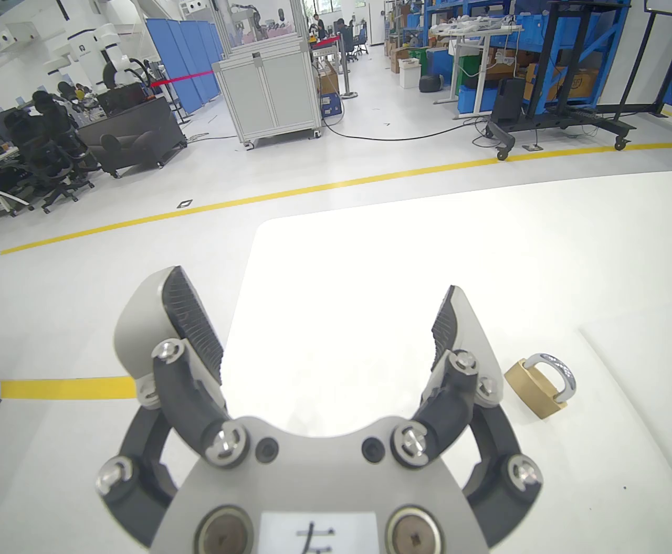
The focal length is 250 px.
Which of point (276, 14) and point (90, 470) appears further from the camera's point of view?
point (276, 14)

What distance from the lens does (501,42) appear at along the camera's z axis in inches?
89.17

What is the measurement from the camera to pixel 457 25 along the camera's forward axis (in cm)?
219.5

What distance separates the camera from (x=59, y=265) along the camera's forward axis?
6.274 feet

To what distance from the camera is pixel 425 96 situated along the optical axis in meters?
3.338

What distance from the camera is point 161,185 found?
2703 millimetres

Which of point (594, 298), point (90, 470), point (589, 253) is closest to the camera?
point (594, 298)

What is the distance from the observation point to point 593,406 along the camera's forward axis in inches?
7.82

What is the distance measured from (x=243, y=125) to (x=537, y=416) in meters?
3.401

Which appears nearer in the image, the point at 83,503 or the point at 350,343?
the point at 350,343

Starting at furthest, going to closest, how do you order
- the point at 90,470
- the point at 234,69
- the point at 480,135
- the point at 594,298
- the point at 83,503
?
the point at 234,69, the point at 480,135, the point at 90,470, the point at 83,503, the point at 594,298

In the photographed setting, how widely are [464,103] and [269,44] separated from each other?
2087 millimetres

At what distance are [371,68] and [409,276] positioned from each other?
709.2 cm

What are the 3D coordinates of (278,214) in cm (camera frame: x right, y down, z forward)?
(-35.2, -46.0, 184.9)

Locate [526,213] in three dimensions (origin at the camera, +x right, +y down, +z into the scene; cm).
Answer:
(30.8, -9.8, 37.3)

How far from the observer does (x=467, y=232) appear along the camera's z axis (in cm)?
36.8

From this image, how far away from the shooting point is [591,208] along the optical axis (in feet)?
1.171

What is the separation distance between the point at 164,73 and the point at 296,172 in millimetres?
5993

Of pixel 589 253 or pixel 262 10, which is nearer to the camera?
pixel 589 253

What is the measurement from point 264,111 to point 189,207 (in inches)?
55.98

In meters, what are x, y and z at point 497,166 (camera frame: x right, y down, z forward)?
(1.264, -0.819, 1.791)

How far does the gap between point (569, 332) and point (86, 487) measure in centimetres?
145.7

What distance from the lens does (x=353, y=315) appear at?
307mm
